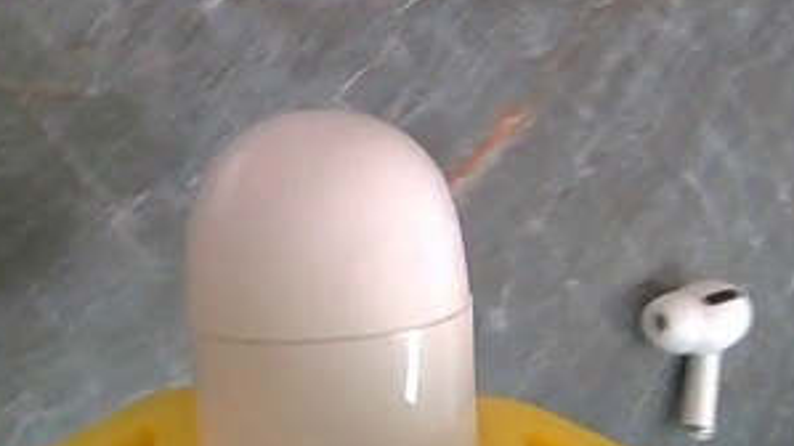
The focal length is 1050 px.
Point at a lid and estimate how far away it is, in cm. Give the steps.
Pixel: (325, 237)
Opposite edges: (189, 226), (458, 226)
Size in pixels = 458 - 189 = 269 px
Real size ≈ 2.0 cm
Distance from the camera = focal length * real size / size in pixels = 1050 * 2.0 / 269 = 7.8 cm
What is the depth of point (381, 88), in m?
0.19
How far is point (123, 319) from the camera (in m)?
0.16
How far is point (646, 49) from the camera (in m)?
0.24
